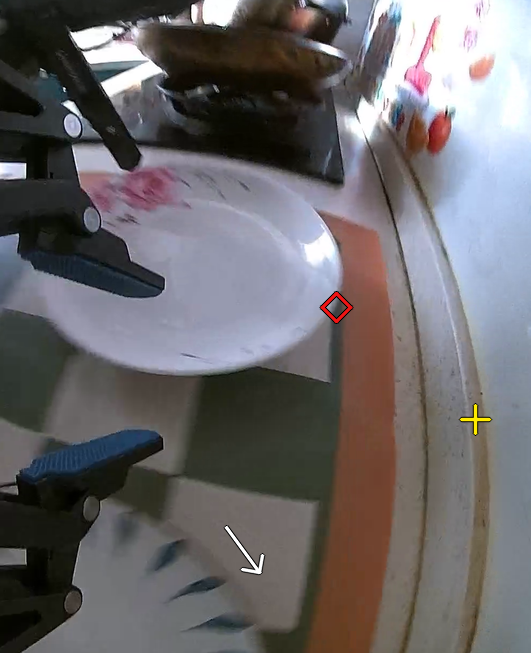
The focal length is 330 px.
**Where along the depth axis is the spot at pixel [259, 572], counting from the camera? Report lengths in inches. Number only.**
5.0

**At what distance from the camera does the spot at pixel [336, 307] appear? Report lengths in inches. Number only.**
8.8

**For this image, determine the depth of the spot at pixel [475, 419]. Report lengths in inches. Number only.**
6.3

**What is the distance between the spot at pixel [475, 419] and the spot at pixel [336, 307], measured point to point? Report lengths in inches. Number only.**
4.6

